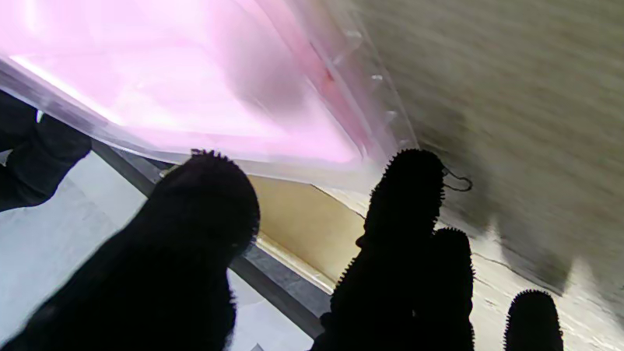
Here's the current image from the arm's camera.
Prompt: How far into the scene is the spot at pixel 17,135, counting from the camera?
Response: Its depth is about 21.9 centimetres.

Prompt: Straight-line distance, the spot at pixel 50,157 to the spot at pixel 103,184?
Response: approx 66.0 centimetres

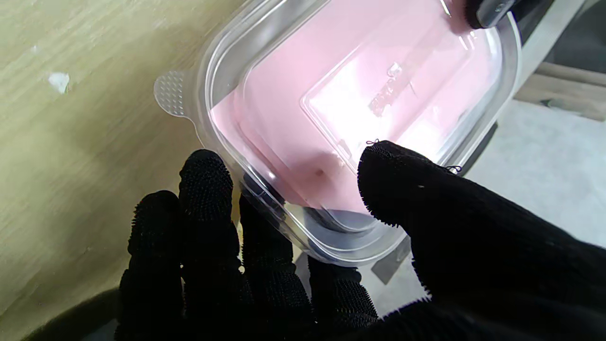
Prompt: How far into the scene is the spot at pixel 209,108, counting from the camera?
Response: Its depth is about 10.5 centimetres.

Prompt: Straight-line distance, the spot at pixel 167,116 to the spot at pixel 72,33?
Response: approx 6.1 centimetres

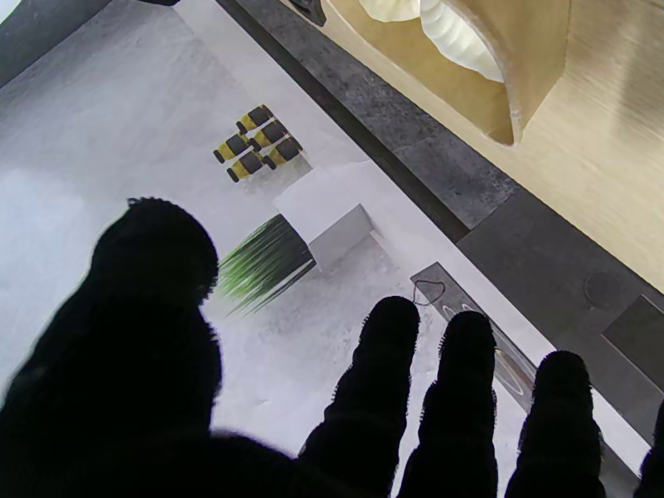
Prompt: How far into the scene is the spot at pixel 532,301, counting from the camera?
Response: Its depth is about 40.9 centimetres.

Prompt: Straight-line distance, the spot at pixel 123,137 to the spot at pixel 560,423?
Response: approx 75.9 centimetres

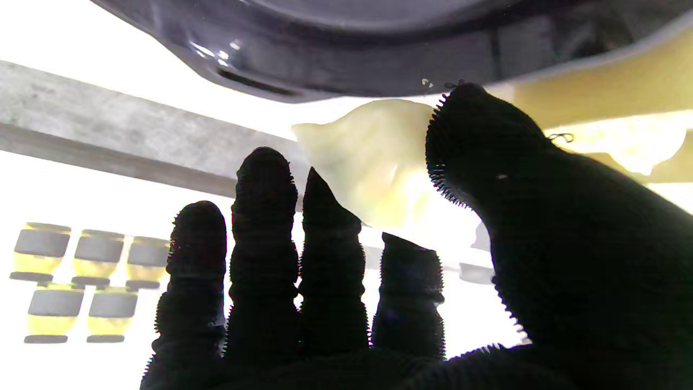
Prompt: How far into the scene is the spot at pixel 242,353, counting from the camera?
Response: Its depth is about 8.6 centimetres.

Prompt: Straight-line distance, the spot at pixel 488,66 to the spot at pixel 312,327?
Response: approx 14.0 centimetres

